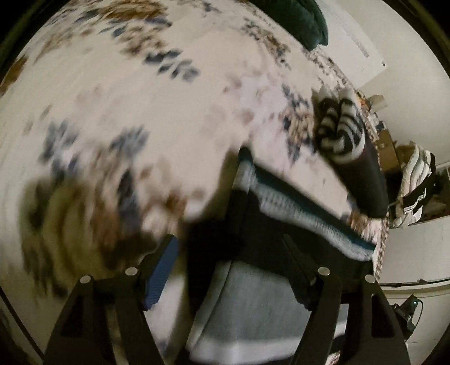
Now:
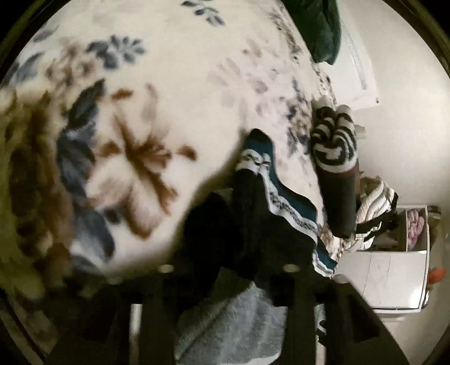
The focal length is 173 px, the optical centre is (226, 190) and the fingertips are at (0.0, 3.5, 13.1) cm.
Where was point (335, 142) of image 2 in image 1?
[338, 133]
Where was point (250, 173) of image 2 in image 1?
[242, 196]
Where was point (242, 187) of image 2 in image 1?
[237, 209]
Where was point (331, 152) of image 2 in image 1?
[336, 145]
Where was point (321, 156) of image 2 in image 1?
[330, 150]
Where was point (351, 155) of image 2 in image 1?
[357, 141]
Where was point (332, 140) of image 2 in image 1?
[336, 131]
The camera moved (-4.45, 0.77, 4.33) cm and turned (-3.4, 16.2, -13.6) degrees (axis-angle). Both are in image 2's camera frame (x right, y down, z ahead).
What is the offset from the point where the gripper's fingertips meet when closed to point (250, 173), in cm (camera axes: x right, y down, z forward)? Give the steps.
Same point in image 1: (242, 196)
Lens distortion: small
Without the rotation = (242, 196) rotated by (3.4, -16.2, 13.6) degrees = (192, 184)
Parallax in x = 192 - 250 = -58 px
Pixels from centre = 192 - 226 = -34 px
Depth = (focal length * move right - pixels from centre * move ahead) / parallax = (173 * (-4.45) - (-34) * 4.33) / (-58) = (-769.85 - (-147.22)) / (-58) = -622.63 / (-58) = 10.7 cm
Right of the camera = (x - centre x) * depth / focal length = (250 - 226) * 10.7 / 173 = 1.5 cm
Down from the camera = (y - centre y) * depth / focal length = (173 - 190) * 10.7 / 173 = -1.1 cm
Offset = (right, down, depth) - fingertips = (1.5, -1.1, 10.7) - (0.0, 3.5, 13.1) = (1.5, -4.6, -2.4) cm
Between the fingers? no
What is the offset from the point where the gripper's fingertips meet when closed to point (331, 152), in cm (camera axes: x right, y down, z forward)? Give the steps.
Same point in image 1: (336, 145)
Lens distortion: too large to triangulate
Estimated depth ≈ 24.4 cm
Right of the camera ≈ 17.5 cm
Down from the camera ≈ -6.3 cm
Offset = (right, down, depth) - fingertips = (17.5, -6.3, 24.4) - (0.0, 3.5, 13.1) = (17.5, -9.8, 11.3) cm
Between the fingers? no
